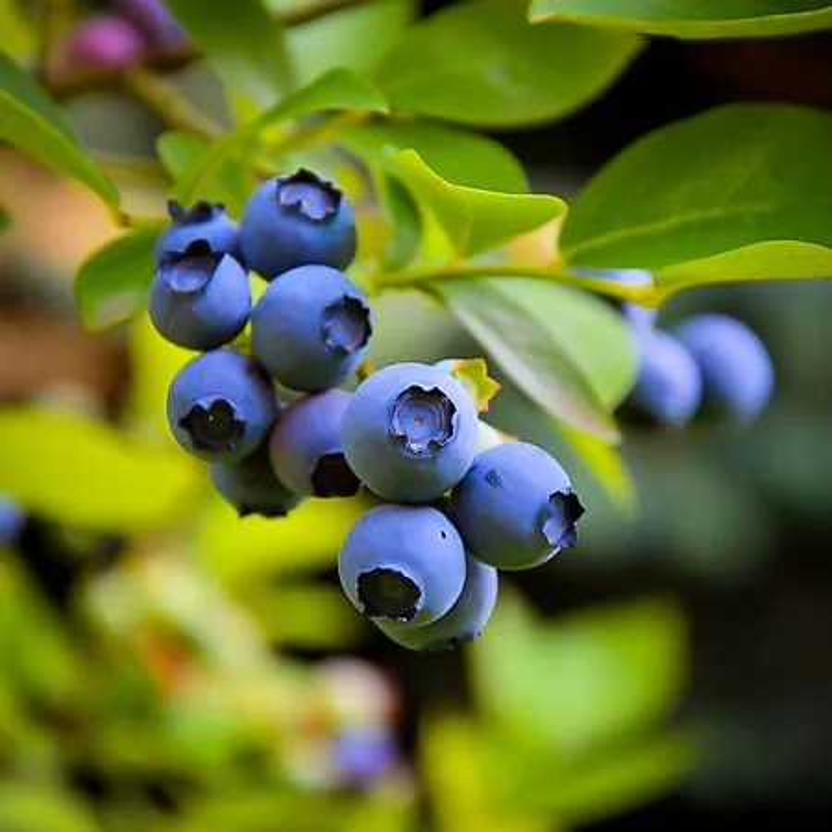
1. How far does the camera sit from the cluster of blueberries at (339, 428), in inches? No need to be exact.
about 9 inches
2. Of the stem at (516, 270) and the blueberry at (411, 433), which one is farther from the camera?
the stem
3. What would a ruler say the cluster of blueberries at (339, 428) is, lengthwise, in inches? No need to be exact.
about 2 inches
